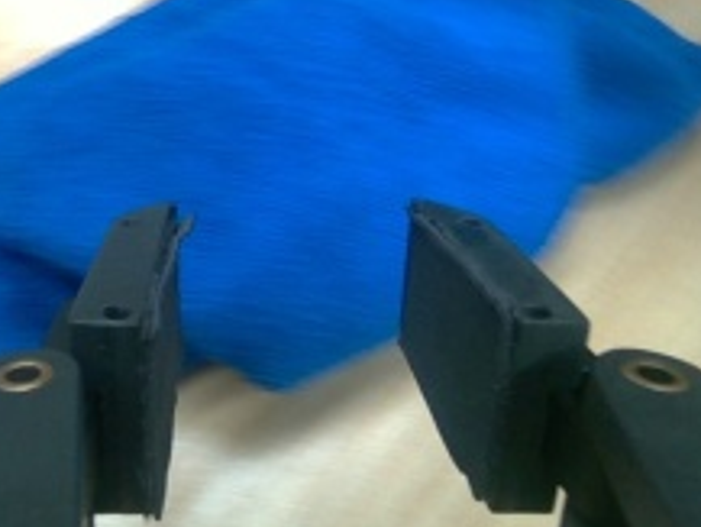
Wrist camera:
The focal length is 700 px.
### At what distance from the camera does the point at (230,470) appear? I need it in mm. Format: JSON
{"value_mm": 146}

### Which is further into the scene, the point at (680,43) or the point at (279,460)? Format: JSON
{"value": "point at (680,43)"}

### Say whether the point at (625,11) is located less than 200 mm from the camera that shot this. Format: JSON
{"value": false}

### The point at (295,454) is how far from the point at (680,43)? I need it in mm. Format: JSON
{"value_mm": 190}

